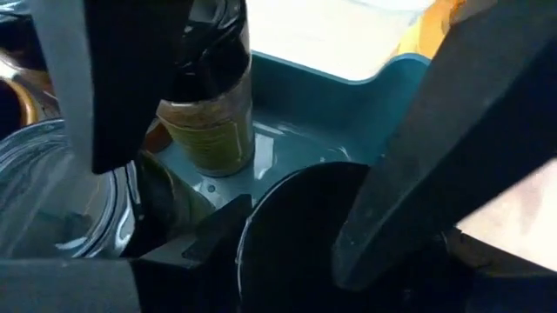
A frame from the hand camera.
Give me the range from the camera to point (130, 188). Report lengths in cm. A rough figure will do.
7

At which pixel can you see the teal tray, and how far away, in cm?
(348, 96), 15 cm

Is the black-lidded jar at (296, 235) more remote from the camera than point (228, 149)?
no

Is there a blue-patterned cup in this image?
no

